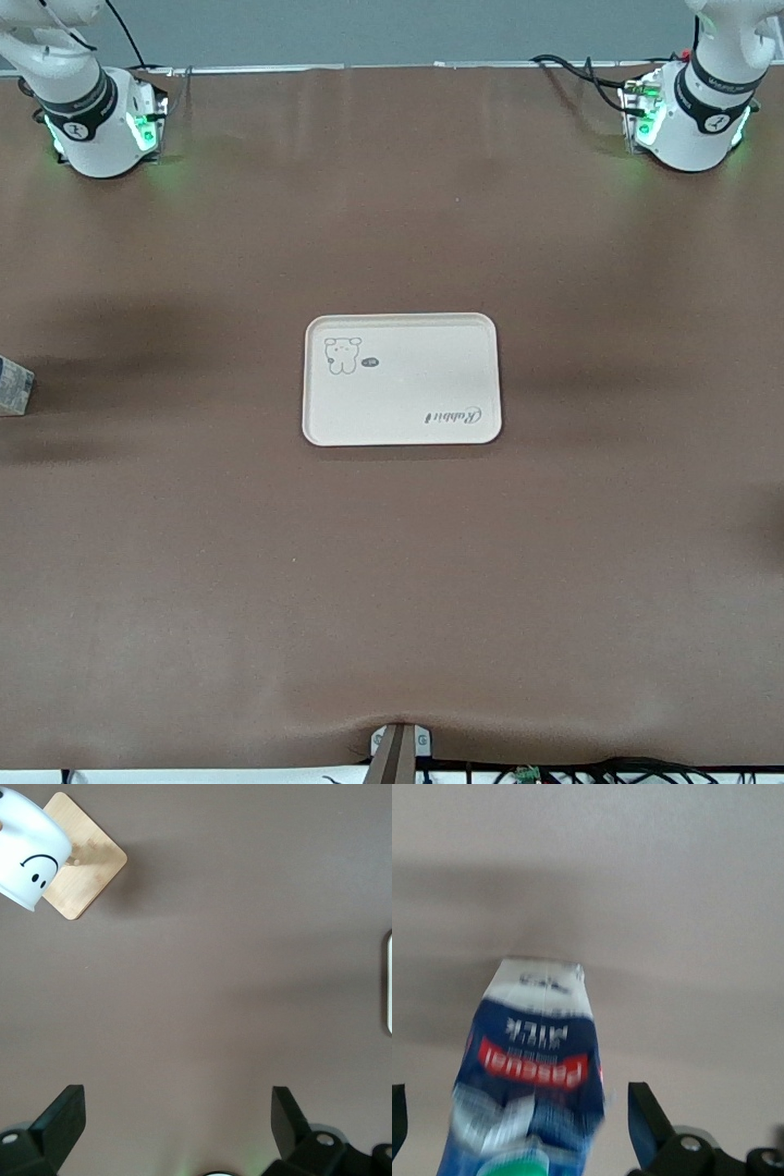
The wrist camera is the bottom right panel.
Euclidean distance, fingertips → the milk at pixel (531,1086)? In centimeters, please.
~0.7 cm

